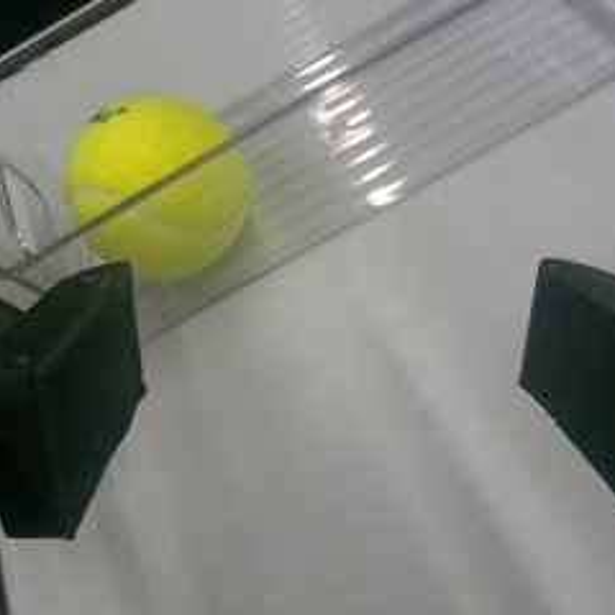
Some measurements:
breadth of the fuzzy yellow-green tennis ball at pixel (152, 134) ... 6.4 centimetres
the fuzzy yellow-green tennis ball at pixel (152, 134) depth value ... 18.8 centimetres
